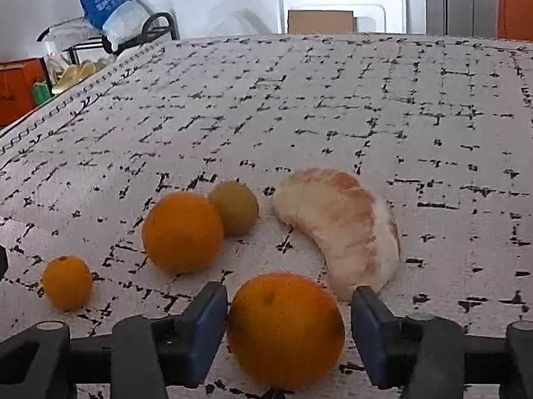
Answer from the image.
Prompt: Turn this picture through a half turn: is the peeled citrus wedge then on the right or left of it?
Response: left

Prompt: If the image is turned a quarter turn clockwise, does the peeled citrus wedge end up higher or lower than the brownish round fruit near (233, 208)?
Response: lower

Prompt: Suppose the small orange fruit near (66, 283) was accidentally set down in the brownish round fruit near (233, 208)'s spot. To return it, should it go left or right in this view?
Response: left

